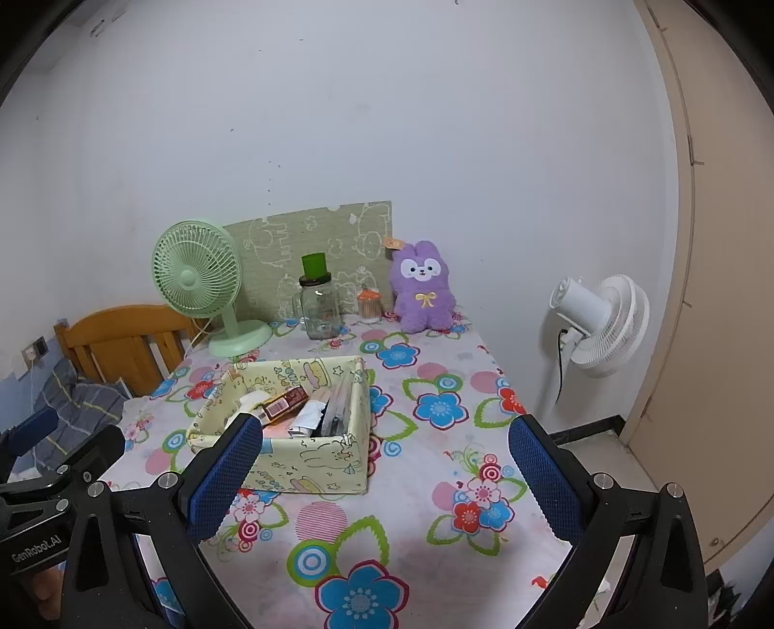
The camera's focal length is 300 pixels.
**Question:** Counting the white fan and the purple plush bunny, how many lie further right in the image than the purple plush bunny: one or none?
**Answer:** one

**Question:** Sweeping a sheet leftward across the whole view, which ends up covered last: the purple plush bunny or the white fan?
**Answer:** the purple plush bunny

